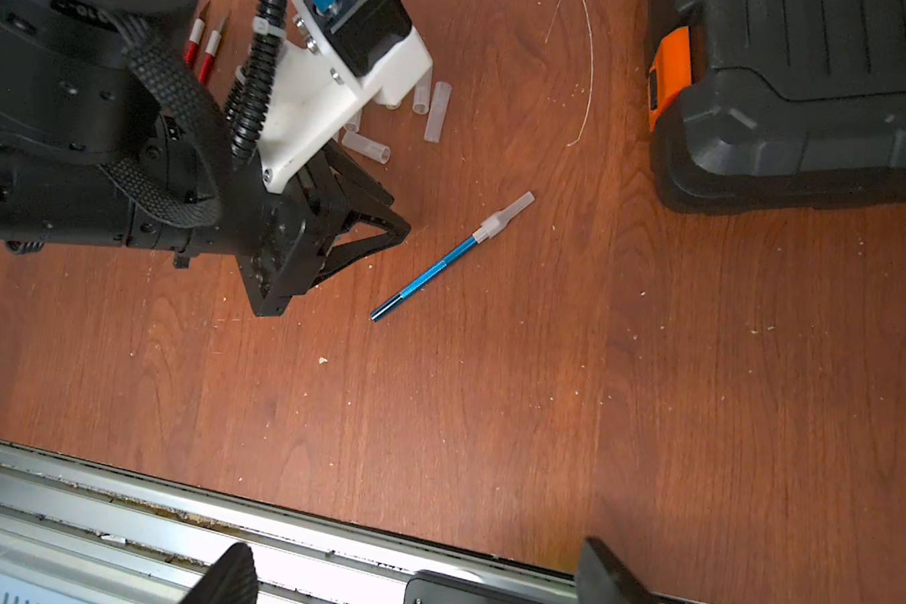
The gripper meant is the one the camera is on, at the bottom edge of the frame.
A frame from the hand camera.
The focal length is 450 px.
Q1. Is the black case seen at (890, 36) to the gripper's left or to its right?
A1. Right, I think.

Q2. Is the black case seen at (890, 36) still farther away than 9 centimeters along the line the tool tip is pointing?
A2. Yep.

